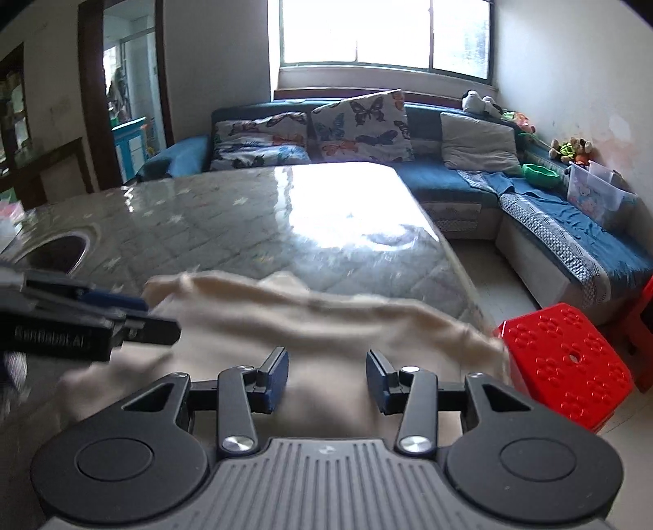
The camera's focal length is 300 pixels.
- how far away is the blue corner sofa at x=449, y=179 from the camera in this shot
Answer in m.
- ~1.48 m
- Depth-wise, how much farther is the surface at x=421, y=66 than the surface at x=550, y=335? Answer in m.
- ~1.69 m
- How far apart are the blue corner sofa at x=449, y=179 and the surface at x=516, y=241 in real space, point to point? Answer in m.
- ~0.49 m
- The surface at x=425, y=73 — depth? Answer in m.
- ~2.10 m
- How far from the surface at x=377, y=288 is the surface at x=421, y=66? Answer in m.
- ~2.86 m
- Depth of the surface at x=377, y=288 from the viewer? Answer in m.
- ~0.27 m
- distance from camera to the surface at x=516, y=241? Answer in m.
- ~1.30 m
